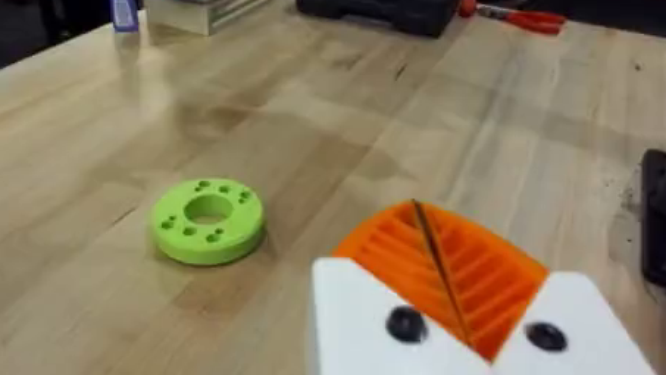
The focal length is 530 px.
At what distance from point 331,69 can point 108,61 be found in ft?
0.94

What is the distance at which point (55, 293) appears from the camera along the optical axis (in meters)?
0.36

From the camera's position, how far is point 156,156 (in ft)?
1.65

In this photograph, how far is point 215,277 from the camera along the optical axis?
1.263 ft

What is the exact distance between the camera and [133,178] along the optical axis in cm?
47.1

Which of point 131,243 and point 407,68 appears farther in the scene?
point 407,68

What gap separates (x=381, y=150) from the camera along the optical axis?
1.784 ft

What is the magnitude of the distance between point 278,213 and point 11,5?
2974 millimetres

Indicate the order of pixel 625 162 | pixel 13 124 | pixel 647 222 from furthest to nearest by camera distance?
pixel 625 162 → pixel 13 124 → pixel 647 222

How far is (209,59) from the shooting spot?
0.69 metres

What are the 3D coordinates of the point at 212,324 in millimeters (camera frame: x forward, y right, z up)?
(350, -81, -91)

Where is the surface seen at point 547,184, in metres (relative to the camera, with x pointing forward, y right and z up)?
(0.522, 0.200, 0.002)

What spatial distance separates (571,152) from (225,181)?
1.185 feet

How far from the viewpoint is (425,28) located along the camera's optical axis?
79.8cm

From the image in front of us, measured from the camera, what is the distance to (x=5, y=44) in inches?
91.34

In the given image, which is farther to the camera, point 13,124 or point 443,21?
point 443,21

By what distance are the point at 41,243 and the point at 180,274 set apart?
0.12 m

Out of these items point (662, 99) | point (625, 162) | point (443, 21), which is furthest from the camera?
point (443, 21)

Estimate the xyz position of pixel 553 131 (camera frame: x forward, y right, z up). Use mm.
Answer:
(608, 239, 61)

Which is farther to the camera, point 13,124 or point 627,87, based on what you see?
point 627,87

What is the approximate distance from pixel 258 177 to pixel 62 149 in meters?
0.19

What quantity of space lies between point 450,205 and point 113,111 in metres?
0.36

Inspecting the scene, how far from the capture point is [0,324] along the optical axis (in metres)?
0.33
